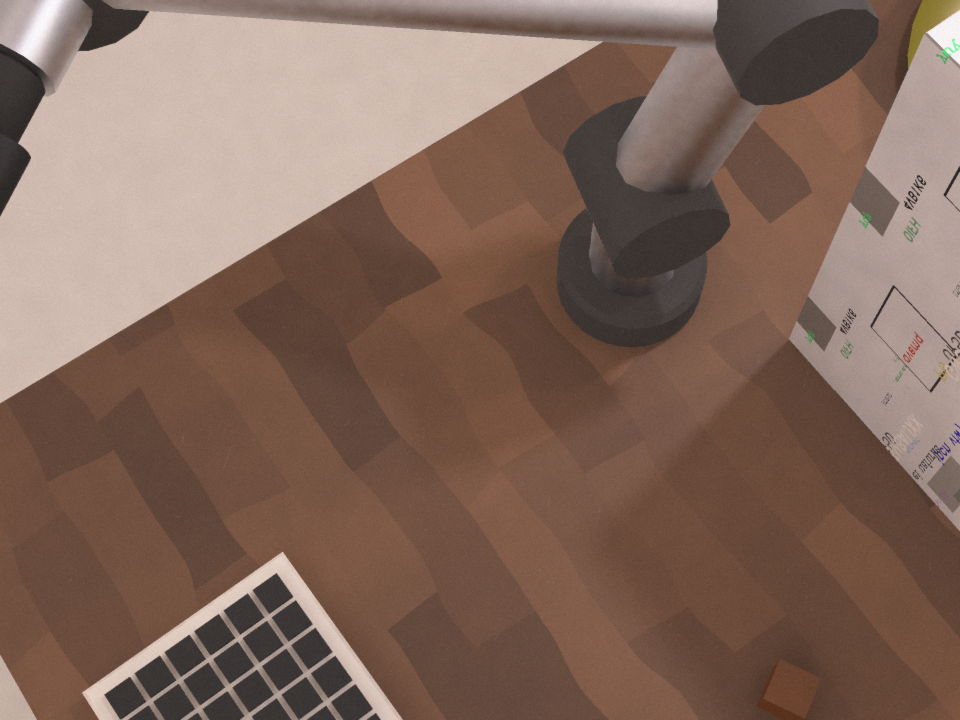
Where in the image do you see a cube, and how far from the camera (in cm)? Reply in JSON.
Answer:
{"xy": [788, 691], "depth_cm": 79.3}

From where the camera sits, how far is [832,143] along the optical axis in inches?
37.31

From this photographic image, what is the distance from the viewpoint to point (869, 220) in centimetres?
73.3

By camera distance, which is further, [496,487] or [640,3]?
[496,487]

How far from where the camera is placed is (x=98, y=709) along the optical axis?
803mm

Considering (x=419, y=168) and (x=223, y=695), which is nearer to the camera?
(x=223, y=695)

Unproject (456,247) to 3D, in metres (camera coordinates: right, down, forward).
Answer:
(-0.014, -0.069, 0.923)

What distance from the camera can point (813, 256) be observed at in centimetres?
91.7

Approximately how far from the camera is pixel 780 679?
2.609 feet

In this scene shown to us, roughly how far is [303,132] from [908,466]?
112.8 cm

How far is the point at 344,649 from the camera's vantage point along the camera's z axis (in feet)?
2.671

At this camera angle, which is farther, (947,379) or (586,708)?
(586,708)

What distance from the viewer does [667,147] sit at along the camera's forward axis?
0.738 meters

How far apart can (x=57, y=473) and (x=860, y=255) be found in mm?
466

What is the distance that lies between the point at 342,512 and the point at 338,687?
10.4 centimetres

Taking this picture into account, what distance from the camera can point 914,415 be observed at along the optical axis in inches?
32.01

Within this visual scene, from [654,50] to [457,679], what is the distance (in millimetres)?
425

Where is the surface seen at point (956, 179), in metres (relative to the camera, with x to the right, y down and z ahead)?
(0.206, -0.078, 0.649)
